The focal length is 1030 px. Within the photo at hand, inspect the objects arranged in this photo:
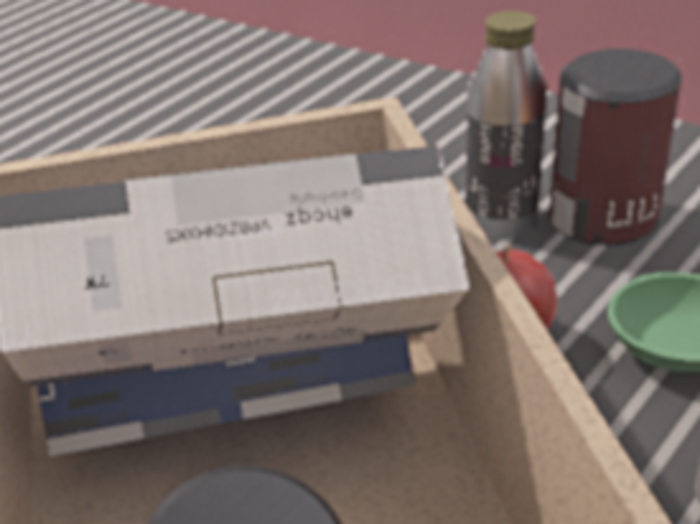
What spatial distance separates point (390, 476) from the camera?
53.5cm

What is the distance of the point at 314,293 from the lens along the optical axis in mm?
453

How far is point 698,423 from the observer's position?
0.56 meters

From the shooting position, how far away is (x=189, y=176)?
0.46 m

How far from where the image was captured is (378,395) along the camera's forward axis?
59.0cm

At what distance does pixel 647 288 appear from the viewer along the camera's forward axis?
2.092 feet

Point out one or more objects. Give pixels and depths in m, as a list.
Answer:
- box [222, 263]: 0.452 m
- bottle [505, 131]: 0.679 m

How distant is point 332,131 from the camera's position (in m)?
0.63
